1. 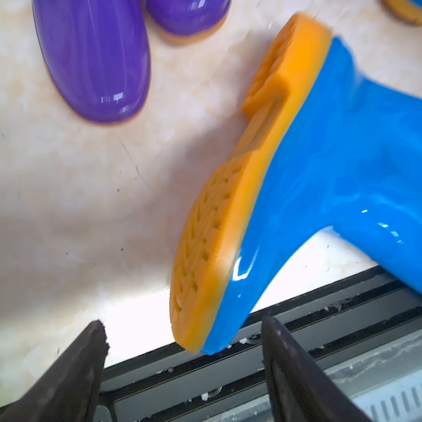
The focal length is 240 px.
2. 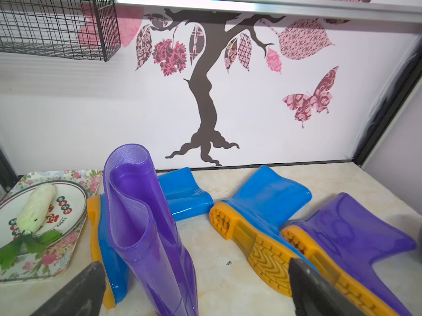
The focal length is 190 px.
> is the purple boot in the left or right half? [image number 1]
left
